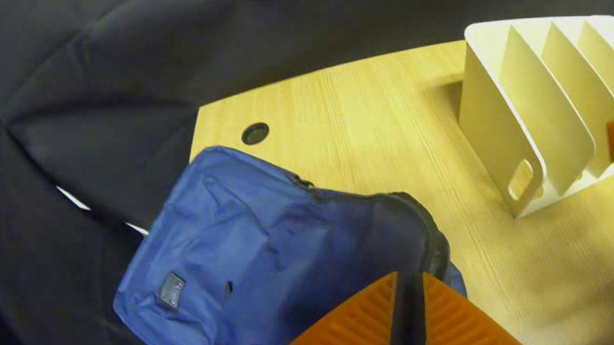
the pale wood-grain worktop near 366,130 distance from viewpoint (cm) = 52.1
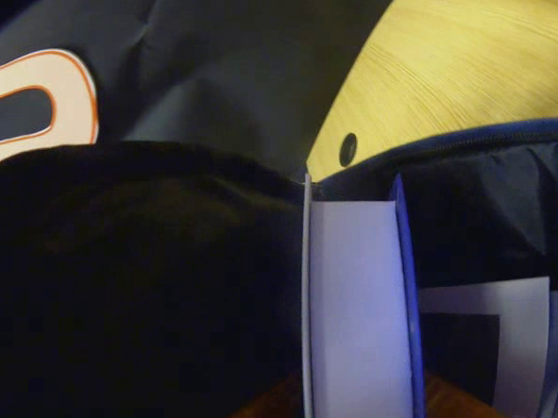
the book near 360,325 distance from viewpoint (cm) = 8.4
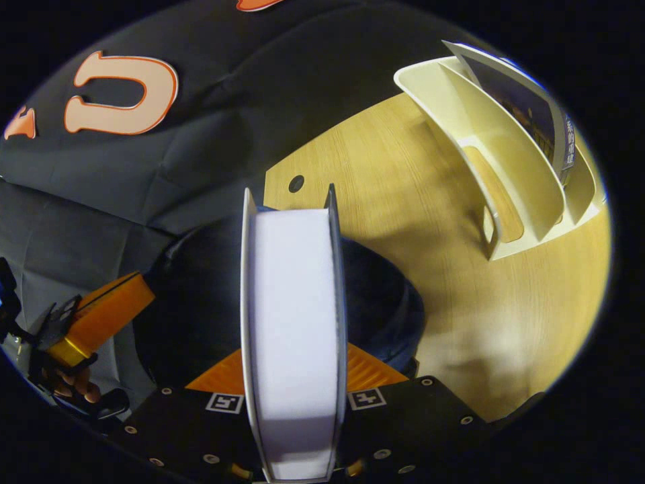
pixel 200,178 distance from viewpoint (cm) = 53.9
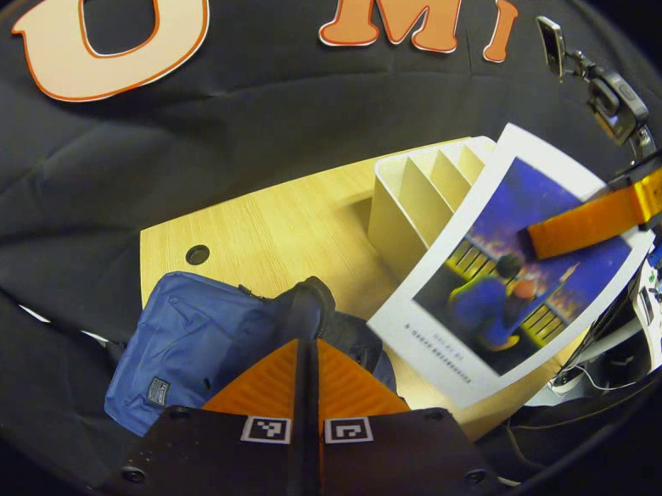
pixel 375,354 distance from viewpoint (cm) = 39.8
